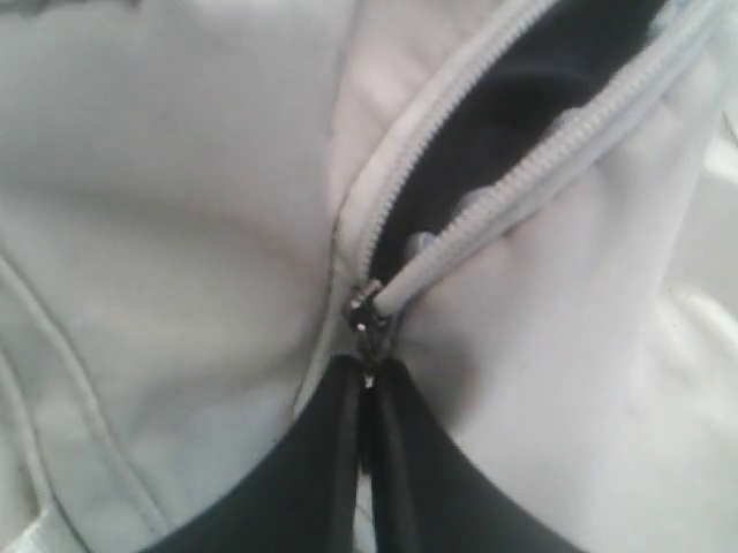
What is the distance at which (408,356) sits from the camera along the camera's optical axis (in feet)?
0.472

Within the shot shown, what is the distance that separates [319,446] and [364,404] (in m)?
0.021

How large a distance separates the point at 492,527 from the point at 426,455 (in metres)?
0.018

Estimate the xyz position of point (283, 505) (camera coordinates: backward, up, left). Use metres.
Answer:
(-0.067, -0.030, 0.010)

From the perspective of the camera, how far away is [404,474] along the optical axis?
0.077m

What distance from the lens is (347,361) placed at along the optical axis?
11.4 cm

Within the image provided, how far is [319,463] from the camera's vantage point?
78 mm

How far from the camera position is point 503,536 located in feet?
0.205

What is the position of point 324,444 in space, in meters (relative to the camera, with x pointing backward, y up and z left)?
(-0.083, -0.028, 0.006)

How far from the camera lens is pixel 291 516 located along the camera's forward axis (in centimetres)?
6.5

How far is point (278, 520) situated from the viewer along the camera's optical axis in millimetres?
64

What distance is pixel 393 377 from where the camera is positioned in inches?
4.19

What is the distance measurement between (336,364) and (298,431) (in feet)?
0.088

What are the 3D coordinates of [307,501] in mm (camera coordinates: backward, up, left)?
(-68, -30, 7)

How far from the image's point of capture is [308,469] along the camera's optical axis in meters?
0.076
